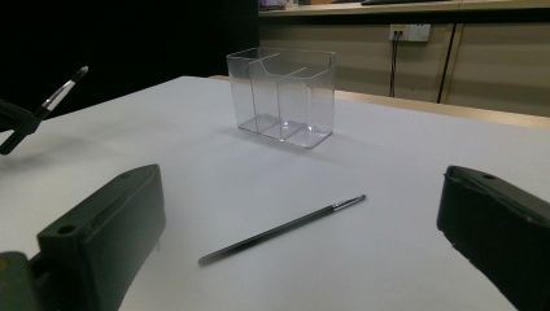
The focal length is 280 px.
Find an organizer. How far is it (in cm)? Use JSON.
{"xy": [282, 97], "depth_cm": 32.2}
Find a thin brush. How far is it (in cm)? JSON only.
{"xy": [279, 230], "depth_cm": 22.3}
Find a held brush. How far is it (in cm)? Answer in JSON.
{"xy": [61, 91], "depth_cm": 35.1}
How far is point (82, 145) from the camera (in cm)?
39.6
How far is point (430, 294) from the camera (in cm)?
16.7
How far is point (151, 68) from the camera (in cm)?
107.4
